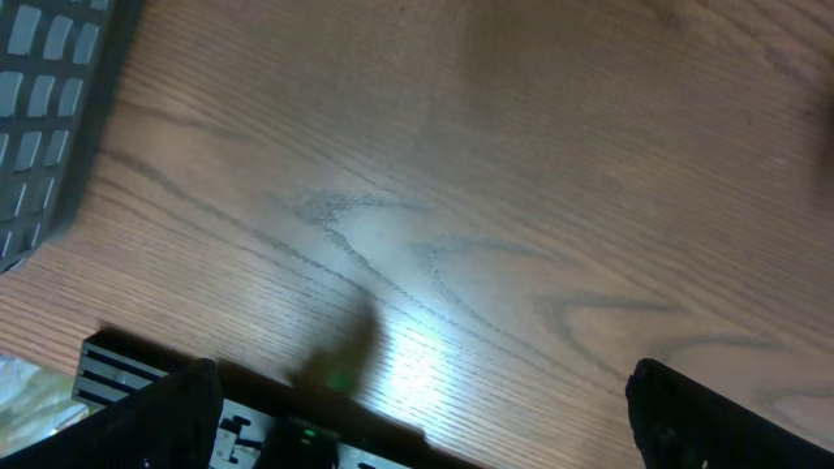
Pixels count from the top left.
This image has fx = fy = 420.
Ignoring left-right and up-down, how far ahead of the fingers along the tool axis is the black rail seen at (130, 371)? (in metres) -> 0.196 metres from the fingertips.
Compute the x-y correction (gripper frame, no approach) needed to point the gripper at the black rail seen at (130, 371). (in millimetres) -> It's 244 millimetres left and 187 millimetres down in the gripper's frame.
